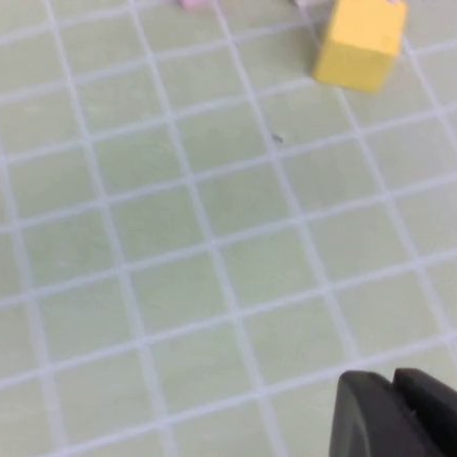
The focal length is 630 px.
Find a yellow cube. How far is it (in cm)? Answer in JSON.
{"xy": [360, 49], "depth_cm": 32.9}
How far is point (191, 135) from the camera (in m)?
0.349
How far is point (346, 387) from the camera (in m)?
0.110
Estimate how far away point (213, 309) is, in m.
0.316
